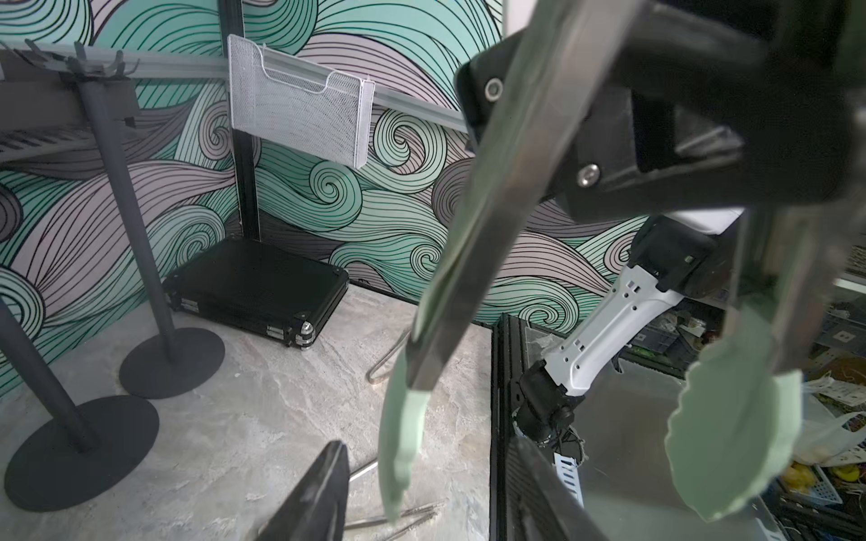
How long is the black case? 30.4 cm.
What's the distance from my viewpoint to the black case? 60.7 cm.
